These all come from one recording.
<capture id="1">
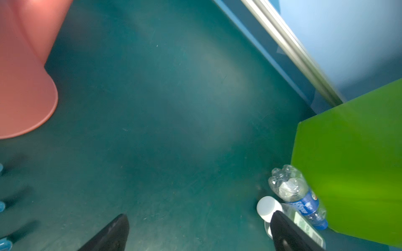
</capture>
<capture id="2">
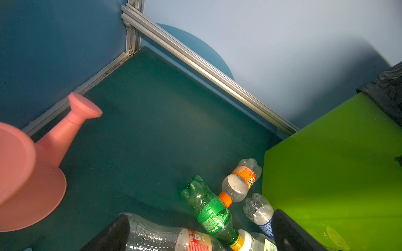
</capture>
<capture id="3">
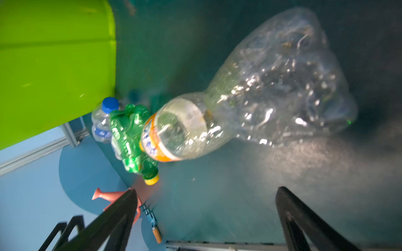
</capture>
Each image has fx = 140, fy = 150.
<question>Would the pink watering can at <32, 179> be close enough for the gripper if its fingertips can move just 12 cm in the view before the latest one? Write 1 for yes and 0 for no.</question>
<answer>0</answer>
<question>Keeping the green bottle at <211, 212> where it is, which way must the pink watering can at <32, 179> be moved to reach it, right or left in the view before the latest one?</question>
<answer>Right.</answer>
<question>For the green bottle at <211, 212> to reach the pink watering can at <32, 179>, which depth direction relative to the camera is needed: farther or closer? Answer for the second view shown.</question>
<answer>Closer.</answer>
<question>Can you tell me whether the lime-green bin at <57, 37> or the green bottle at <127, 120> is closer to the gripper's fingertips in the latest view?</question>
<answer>The green bottle.</answer>
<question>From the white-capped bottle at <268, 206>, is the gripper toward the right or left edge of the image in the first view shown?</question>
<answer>Left.</answer>
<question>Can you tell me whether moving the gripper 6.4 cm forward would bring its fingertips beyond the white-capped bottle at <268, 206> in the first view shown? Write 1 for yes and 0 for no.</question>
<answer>0</answer>
